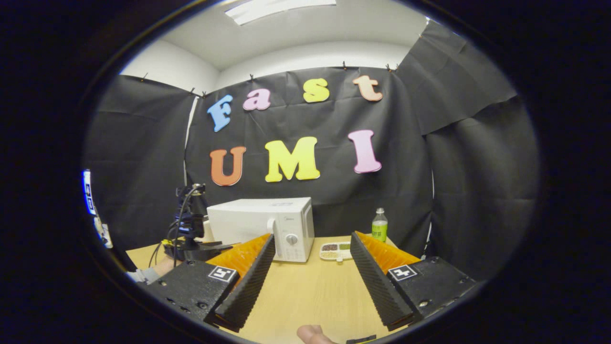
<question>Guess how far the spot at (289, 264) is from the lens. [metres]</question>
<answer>0.490</answer>
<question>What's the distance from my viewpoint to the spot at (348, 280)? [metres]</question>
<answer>0.358</answer>
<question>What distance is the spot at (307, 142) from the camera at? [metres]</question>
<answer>0.938</answer>
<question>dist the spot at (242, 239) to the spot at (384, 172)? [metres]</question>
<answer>0.843</answer>
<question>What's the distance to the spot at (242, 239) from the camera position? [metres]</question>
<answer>0.524</answer>
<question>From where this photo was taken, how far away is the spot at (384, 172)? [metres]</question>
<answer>0.840</answer>
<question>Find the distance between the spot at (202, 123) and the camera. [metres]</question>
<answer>1.008</answer>
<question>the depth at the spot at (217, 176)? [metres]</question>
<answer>0.962</answer>
